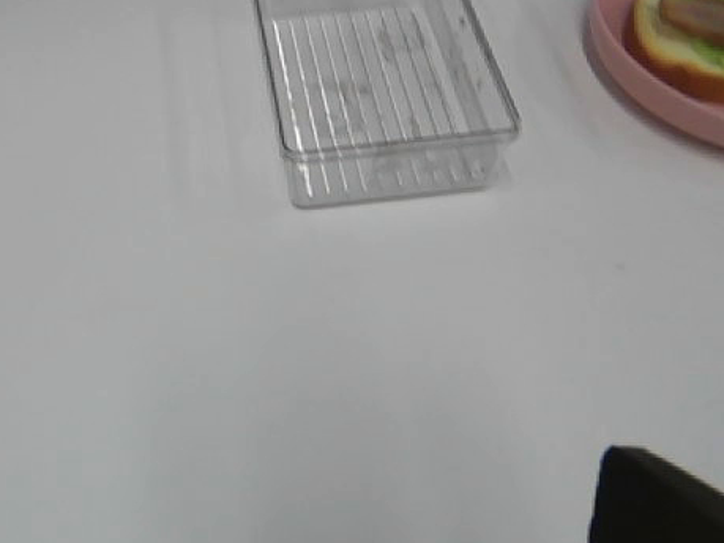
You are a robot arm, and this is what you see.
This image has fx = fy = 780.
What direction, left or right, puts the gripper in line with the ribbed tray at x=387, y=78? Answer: right
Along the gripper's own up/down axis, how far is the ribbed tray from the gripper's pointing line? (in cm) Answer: 2.7 up
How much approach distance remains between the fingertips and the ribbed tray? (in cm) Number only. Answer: 43.5
